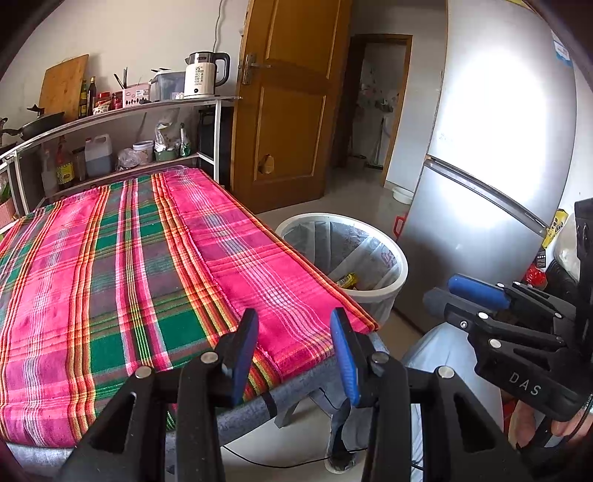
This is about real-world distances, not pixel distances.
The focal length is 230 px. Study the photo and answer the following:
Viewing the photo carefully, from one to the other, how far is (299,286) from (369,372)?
16.7 centimetres

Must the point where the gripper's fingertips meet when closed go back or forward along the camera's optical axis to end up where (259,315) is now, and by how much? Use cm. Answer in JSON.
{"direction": "forward", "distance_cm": 6.2}

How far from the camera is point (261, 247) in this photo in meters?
0.28

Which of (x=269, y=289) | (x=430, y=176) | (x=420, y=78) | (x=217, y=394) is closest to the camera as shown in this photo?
(x=217, y=394)

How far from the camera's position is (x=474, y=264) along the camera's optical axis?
0.56 m

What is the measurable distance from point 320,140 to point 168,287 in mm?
1562

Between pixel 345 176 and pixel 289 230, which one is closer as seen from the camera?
pixel 289 230

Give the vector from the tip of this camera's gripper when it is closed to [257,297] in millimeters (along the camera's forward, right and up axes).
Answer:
(85, -35, -7)

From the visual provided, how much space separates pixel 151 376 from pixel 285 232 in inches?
14.74

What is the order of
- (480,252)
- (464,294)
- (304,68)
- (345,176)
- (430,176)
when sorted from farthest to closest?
(345,176) > (304,68) > (430,176) > (480,252) > (464,294)

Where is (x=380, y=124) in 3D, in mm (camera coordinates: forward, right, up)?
(3163, 1458, 2175)

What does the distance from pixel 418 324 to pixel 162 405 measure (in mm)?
953

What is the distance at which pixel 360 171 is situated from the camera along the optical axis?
9.652 feet

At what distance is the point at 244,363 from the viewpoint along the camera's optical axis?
81 mm

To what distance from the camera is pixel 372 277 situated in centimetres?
46.1

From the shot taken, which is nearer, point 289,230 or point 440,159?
point 289,230

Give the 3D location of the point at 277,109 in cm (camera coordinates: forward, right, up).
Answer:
(111.3, -9.0, 83.4)

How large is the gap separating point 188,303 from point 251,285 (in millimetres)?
66

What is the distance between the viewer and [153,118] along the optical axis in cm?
98.1

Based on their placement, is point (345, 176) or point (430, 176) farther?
point (345, 176)

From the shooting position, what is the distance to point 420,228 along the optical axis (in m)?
0.70

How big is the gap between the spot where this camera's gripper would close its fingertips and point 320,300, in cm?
9.7

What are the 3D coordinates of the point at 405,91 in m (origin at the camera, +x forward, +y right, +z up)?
(1.774, 1.221, 1.779)

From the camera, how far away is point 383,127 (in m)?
3.19

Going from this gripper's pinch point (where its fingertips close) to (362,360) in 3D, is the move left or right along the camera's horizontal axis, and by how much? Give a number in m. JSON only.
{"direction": "right", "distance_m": 0.026}

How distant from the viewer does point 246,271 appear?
9.60 inches

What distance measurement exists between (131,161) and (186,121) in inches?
16.70
